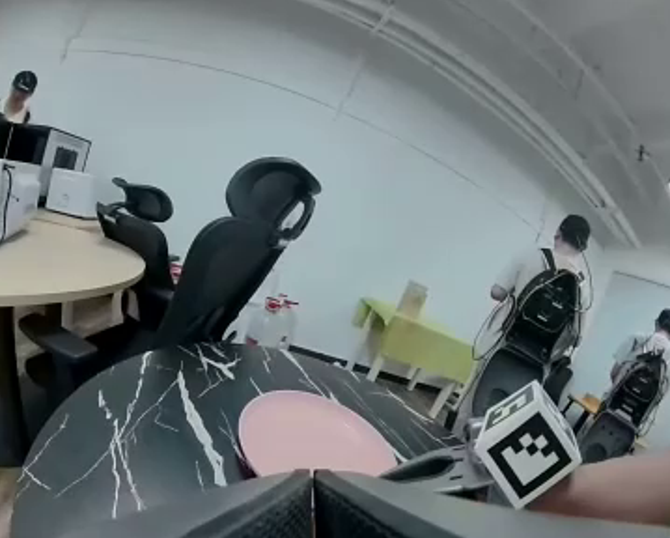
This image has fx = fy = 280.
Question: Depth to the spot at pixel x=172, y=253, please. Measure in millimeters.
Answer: 2108 millimeters

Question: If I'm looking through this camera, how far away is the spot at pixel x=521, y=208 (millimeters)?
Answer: 2773 millimeters

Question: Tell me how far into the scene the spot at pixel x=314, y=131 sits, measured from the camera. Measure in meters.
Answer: 2.279 meters

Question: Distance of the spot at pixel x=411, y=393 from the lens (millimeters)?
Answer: 2560 millimeters

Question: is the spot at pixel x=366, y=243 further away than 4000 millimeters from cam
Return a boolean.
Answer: false

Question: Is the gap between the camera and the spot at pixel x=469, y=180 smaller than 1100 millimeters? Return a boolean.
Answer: false

